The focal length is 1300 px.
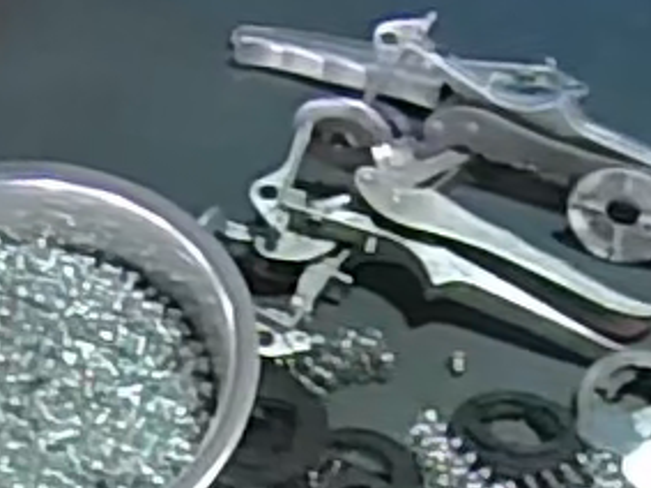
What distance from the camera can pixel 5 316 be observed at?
509mm

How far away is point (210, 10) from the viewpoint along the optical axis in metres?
0.705

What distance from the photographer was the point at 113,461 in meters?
0.465

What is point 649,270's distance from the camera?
593 mm

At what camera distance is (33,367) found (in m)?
0.504

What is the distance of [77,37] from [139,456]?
0.999 feet

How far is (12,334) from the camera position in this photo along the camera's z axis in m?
0.507

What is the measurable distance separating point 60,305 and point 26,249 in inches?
1.14

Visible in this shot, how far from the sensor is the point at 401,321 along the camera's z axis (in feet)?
1.865

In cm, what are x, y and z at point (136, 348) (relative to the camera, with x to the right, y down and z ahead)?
(-7.3, 4.1, 50.3)

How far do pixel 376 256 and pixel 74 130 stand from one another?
18.7 centimetres

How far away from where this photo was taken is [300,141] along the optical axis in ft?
1.921

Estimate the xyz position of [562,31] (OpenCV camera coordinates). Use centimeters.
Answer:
(12.2, -11.2, 70.0)

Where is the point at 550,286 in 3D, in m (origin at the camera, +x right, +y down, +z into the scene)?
(0.092, 0.017, 0.563)

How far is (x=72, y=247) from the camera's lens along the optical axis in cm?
52.8

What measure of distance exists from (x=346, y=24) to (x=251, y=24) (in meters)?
0.050

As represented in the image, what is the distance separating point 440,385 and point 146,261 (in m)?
0.129

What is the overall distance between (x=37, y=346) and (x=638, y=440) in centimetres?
22.9
